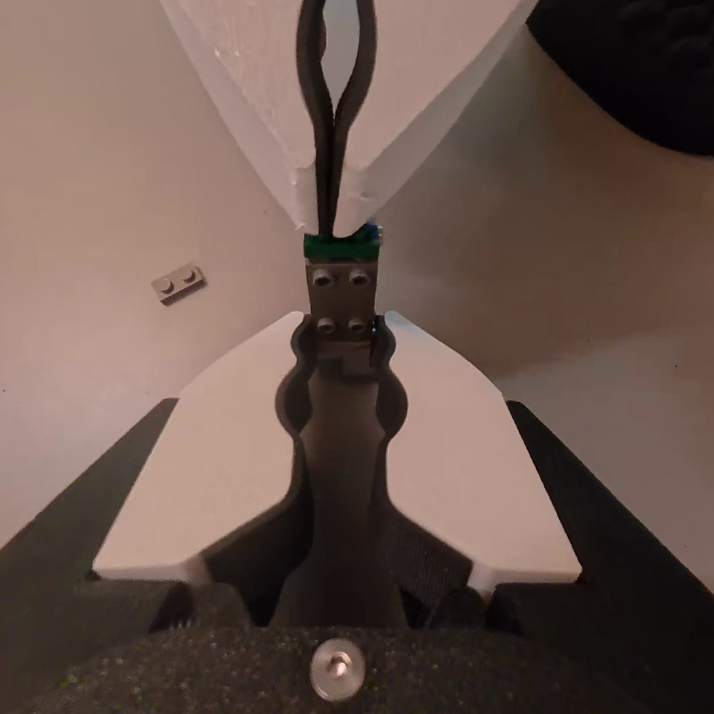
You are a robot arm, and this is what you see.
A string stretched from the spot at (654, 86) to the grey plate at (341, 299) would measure 150 mm.
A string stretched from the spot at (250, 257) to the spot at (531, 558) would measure 132 mm.
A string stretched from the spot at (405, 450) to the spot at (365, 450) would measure 63 mm.
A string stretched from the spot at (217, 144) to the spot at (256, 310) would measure 72 mm.
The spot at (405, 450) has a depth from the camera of 82 mm.
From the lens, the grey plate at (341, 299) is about 112 mm away.
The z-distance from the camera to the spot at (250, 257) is 163 mm.
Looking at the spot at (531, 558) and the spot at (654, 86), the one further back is the spot at (654, 86).
